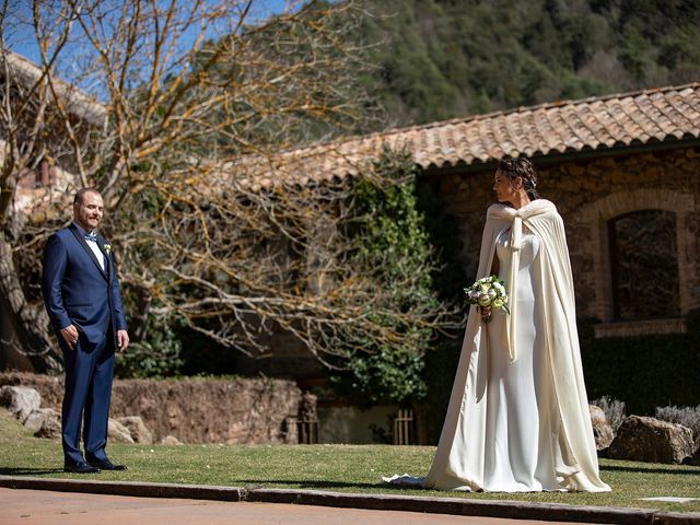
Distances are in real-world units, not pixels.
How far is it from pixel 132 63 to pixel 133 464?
8.45m

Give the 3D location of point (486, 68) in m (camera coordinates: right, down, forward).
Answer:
(5.39, -7.69, 44.97)

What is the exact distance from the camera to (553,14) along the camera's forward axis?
152 ft

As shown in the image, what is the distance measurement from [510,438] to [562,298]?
3.17 feet

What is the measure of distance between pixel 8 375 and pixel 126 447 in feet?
14.1

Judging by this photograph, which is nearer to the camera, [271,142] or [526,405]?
[526,405]

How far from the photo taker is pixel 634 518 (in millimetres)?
5402

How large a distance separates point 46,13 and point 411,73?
2763cm

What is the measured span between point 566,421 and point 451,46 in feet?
137

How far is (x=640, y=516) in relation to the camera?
539 cm

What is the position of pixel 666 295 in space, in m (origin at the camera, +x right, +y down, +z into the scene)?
(7.80, 0.82, 27.98)

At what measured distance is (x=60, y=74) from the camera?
16406 mm

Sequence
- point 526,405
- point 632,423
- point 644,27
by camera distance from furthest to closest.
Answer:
point 644,27, point 632,423, point 526,405

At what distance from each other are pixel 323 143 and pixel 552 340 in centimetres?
1223

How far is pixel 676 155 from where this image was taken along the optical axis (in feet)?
60.2

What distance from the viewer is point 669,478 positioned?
8.18 meters

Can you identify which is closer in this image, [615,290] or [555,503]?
[555,503]

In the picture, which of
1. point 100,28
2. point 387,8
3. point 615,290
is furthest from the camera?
point 387,8

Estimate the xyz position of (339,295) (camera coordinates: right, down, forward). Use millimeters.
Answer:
(-156, 501, 17047)

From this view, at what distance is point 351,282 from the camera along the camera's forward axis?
1717 cm

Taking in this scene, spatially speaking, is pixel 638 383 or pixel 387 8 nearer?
pixel 638 383

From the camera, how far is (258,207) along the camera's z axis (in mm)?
16719

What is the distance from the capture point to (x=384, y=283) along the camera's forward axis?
744 inches
